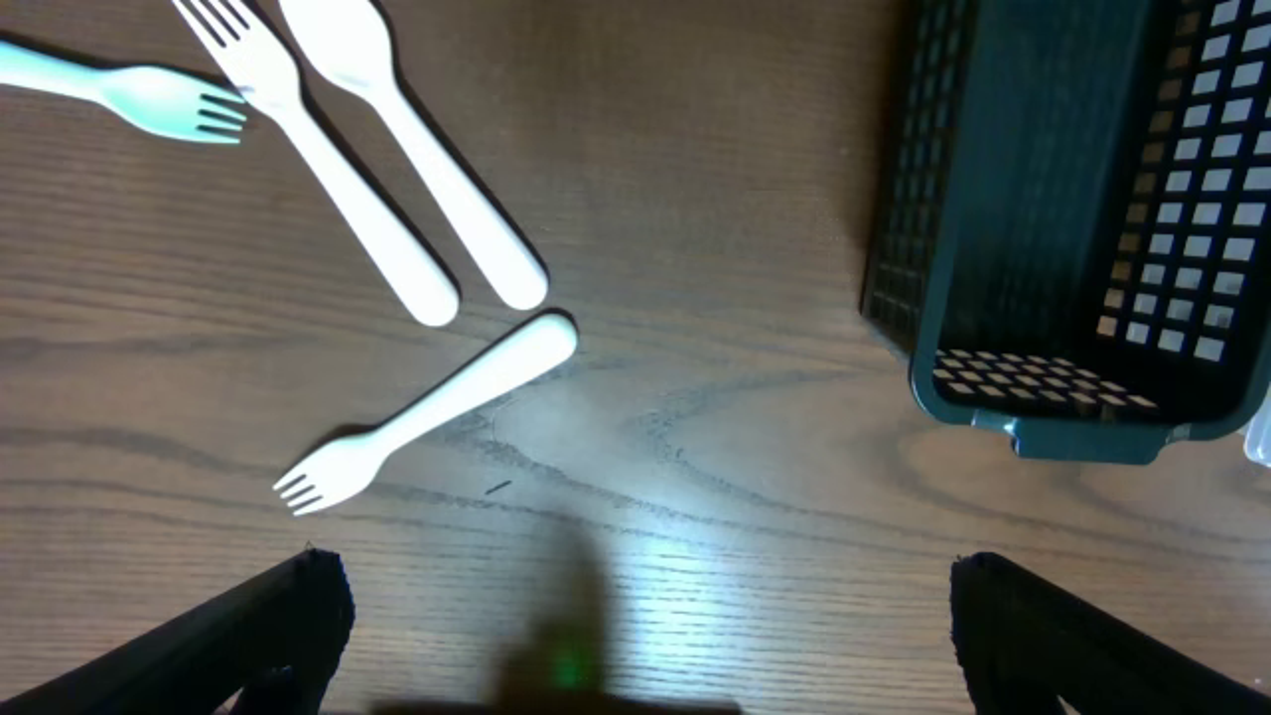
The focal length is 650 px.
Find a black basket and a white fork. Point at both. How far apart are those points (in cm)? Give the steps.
Black basket: pixel (1069, 277), depth ≈ 29.5 cm
White fork: pixel (338, 469), depth ≈ 29.6 cm
Difference in the image plane ≈ 34.9 cm
Depth difference = 29.6 − 29.5 = 0.1 cm
Straight-line distance = √(difference in the image plane² + depth difference²) = √(34.9² + 0.1²) = 34.9 cm
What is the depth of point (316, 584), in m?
0.09
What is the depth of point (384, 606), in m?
0.32
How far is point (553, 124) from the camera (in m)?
0.27
